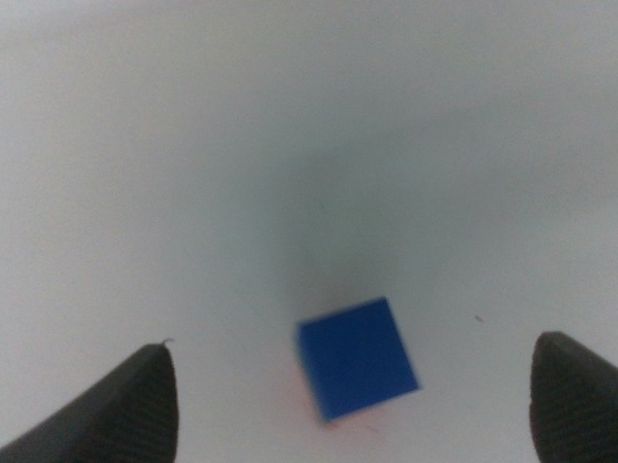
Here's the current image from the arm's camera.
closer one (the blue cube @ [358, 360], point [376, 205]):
blue cube @ [358, 360]
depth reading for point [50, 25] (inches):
20.5
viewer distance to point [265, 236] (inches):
18.6
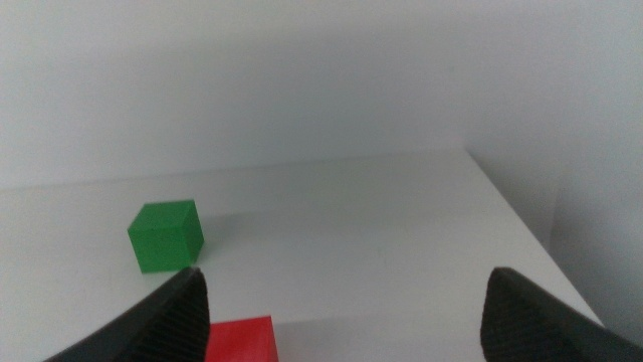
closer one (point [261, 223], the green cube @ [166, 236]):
green cube @ [166, 236]
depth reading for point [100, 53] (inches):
22.6
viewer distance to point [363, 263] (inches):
17.2
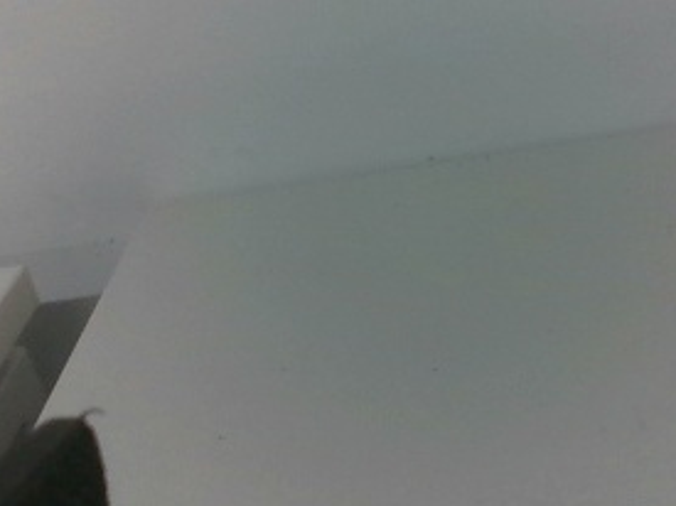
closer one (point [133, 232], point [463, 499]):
point [463, 499]
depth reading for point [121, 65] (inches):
24.7
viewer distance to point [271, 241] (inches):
23.5
